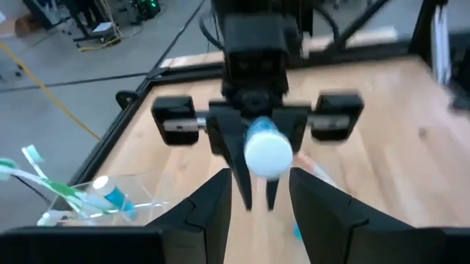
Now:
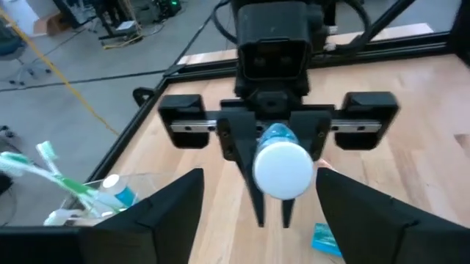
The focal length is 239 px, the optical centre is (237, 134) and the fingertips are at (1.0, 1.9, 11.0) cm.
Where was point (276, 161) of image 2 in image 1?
[264, 150]
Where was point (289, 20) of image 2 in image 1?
[269, 31]
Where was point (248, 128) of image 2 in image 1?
[235, 125]
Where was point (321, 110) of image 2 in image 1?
[299, 108]
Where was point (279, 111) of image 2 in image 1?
[262, 109]
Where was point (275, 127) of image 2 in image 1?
[260, 122]
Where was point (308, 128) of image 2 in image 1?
[287, 124]
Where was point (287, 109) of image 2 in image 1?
[269, 107]
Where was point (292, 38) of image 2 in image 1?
[272, 46]
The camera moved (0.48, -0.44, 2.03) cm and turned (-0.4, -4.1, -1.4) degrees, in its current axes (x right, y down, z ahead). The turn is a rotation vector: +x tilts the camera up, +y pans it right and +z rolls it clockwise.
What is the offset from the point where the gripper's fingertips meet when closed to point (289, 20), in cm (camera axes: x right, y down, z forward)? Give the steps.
Same point in image 1: (269, 31)
Lens distortion: small
Corrected for the turn = (269, 31) rotated by (0.4, 4.1, 1.4) degrees = (289, 29)
Disparity in y = 29 - 20 = 9 px, too small to triangulate
Depth by eye ≈ 15.5 cm
Right of the camera = (x - centre x) * depth / focal length = (289 - 237) * 15.5 / 239 = 3.4 cm
Down from the camera = (y - centre y) * depth / focal length = (20 - 134) * 15.5 / 239 = -7.4 cm
Offset = (right, down, depth) - fingertips = (3.4, -7.4, 15.5) - (1.0, 1.9, 11.0) = (2.4, -9.3, 4.5) cm
Between the fingers? no
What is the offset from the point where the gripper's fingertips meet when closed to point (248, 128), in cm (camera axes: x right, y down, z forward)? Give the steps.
Same point in image 1: (235, 125)
Lens distortion: small
Corrected for the turn = (235, 125) rotated by (0.4, 4.1, 1.4) degrees = (252, 123)
Disparity in y = 123 - 128 = -5 px, too small to triangulate
Depth by eye ≈ 17.3 cm
Right of the camera = (x - centre x) * depth / focal length = (248 - 237) * 17.3 / 239 = 0.8 cm
Down from the camera = (y - centre y) * depth / focal length = (128 - 134) * 17.3 / 239 = -0.4 cm
Offset = (right, down, depth) - fingertips = (0.8, -0.4, 17.3) - (1.0, 1.9, 11.0) = (-0.2, -2.3, 6.3) cm
Between the fingers? no
